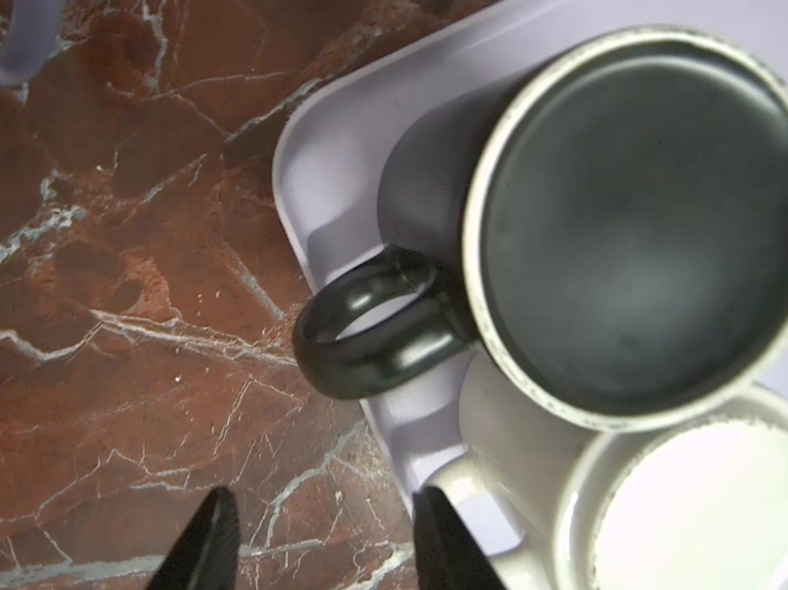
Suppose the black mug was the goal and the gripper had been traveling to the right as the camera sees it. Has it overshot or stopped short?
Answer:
Stopped short
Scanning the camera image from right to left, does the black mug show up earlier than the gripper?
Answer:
Yes
